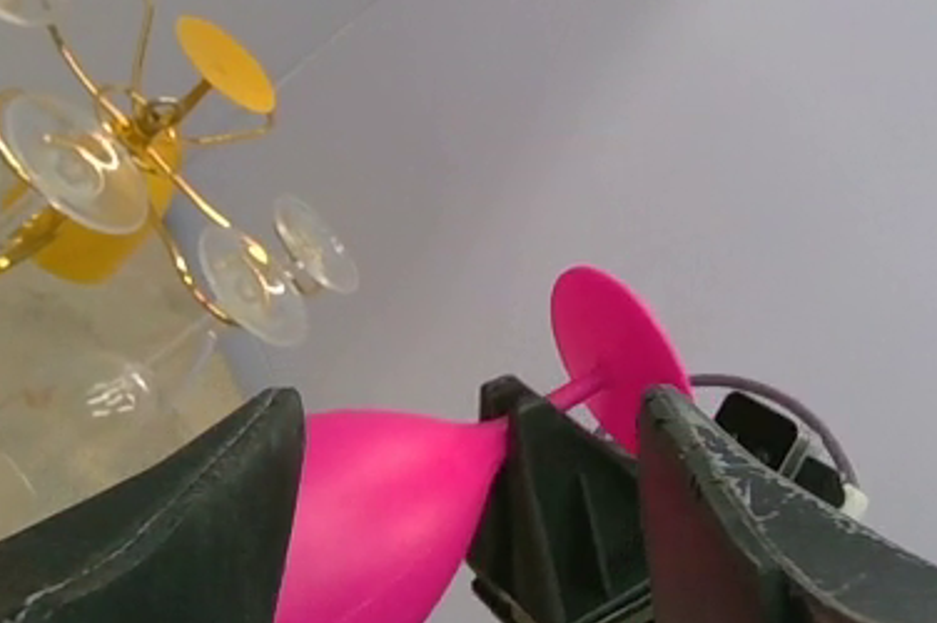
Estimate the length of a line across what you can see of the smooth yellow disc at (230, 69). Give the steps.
True span ≈ 7.5 cm
Edge pixels: (180, 19), (271, 110)
Apparent span = sqrt((271 - 180)^2 + (110 - 19)^2) = 129 px
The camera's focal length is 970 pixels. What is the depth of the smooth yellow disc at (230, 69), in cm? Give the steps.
Depth = focal length * true span / apparent span = 970 * 7.5 / 129 = 56.4 cm
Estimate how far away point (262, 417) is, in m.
0.125
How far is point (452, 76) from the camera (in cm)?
103.1
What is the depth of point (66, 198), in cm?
37.6
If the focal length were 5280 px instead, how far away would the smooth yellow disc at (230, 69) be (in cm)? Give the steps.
Depth = focal length * true span / apparent span = 5280 * 7.5 / 129 = 307.0 cm
